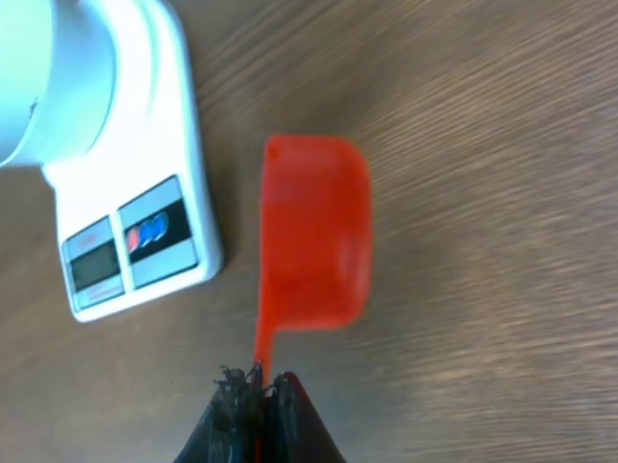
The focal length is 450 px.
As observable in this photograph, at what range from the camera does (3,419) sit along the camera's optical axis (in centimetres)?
41.3

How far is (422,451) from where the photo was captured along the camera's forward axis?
18.3cm

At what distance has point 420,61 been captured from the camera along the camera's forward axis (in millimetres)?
198

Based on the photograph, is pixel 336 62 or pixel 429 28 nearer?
pixel 429 28

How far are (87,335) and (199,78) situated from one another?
8.38 inches

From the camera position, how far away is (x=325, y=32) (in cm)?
22.8

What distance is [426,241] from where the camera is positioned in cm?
19.0

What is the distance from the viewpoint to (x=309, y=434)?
0.066 m

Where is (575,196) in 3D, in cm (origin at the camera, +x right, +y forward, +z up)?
(9.1, 16.1, 1.2)

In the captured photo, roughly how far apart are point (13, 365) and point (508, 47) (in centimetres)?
47.6

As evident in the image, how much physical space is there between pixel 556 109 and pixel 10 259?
48.3cm

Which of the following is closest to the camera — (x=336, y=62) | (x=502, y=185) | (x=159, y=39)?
(x=502, y=185)

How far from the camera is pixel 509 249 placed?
0.563 feet

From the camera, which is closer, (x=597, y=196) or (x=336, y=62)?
(x=597, y=196)

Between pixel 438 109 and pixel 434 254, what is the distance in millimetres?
60

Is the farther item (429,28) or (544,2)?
(429,28)

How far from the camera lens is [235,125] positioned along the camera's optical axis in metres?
0.260

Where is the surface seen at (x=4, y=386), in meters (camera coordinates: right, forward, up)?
(-0.301, 0.417, -0.154)

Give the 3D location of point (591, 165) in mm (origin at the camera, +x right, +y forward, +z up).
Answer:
(95, 160, 23)

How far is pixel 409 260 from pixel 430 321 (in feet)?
0.085

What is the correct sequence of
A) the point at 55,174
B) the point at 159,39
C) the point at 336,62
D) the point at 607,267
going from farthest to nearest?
1. the point at 55,174
2. the point at 159,39
3. the point at 336,62
4. the point at 607,267

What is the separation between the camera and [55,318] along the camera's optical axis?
36.7 centimetres

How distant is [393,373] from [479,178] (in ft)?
0.285
